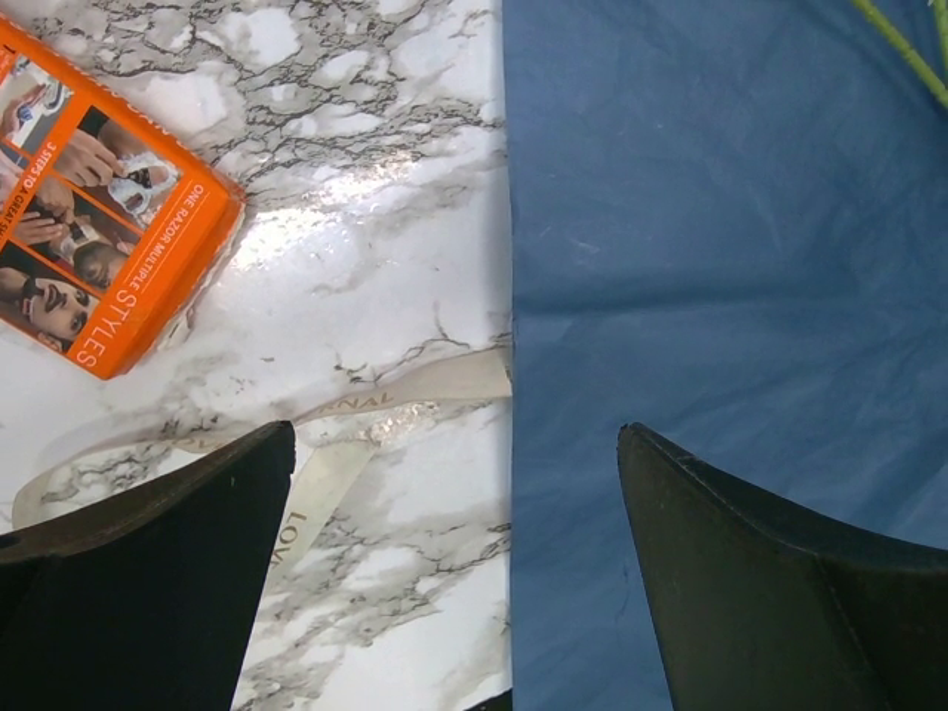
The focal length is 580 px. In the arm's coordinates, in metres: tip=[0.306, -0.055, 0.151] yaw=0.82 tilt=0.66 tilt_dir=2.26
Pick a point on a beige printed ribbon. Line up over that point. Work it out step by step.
Beige printed ribbon: at (476, 376)
Where the gripper would land: (437, 339)
Error right in the picture ≈ 0.018 m
Error up in the picture ≈ -0.018 m
Picture right, in the arm's axes = (cos(yaw), sin(yaw)) = (cos(0.82), sin(0.82)) = (0.682, 0.731)
Picture up, in the arm's axes = (-sin(yaw), cos(yaw)) = (-0.731, 0.682)
Move = error right × picture right + error up × picture up = 0.018 × (0.682, 0.731) + (-0.018) × (-0.731, 0.682) = (0.025, 0.001) m
New position = tip + move = (0.306, -0.055) + (0.025, 0.001) = (0.331, -0.054) m
Distance to move = √(0.025² + 0.001²) = 0.025 m
Lined up to begin with (within 0.02 m)? 0.025 ≥ 0.02, so no
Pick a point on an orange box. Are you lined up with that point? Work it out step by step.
Orange box: at (116, 222)
Where the gripper would land: (437, 339)
Error right in the picture ≈ -0.128 m
Error up in the picture ≈ 0.055 m
Picture right, in the arm's axes = (cos(yaw), sin(yaw)) = (cos(0.82), sin(0.82)) = (0.682, 0.731)
Picture up, in the arm's axes = (-sin(yaw), cos(yaw)) = (-0.731, 0.682)
Move = error right × picture right + error up × picture up = -0.128 × (0.682, 0.731) + 0.055 × (-0.731, 0.682) = (-0.128, -0.056) m
New position = tip + move = (0.306, -0.055) + (-0.128, -0.056) = (0.178, -0.111) m
Distance to move = √((-0.128)² + (-0.056)²) = 0.140 m
Lined up (within 0.02 m)? 0.140 ≥ 0.02, so no
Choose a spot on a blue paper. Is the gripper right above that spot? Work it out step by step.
Blue paper: at (729, 166)
Where the gripper would land: (437, 339)
Error right in the picture ≈ 0.139 m
Error up in the picture ≈ 0.082 m
Picture right, in the arm's axes = (cos(yaw), sin(yaw)) = (cos(0.82), sin(0.82)) = (0.682, 0.731)
Picture up, in the arm's axes = (-sin(yaw), cos(yaw)) = (-0.731, 0.682)
Move = error right × picture right + error up × picture up = 0.139 × (0.682, 0.731) + 0.082 × (-0.731, 0.682) = (0.035, 0.158) m
New position = tip + move = (0.306, -0.055) + (0.035, 0.158) = (0.341, 0.103) m
Distance to move = √(0.035² + 0.158²) = 0.162 m
Lined up (within 0.02 m)? 0.162 ≥ 0.02, so no
